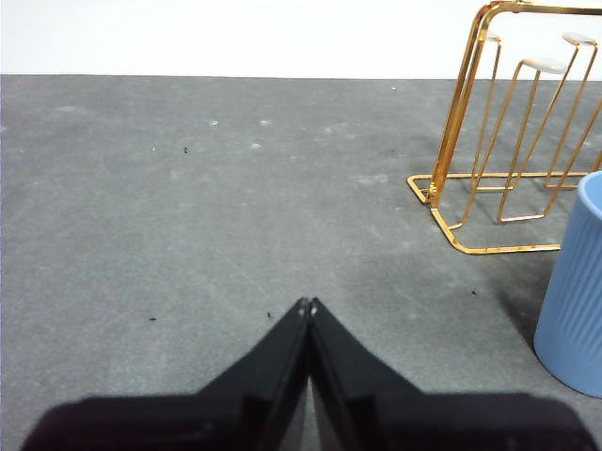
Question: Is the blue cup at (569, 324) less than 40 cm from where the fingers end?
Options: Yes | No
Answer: Yes

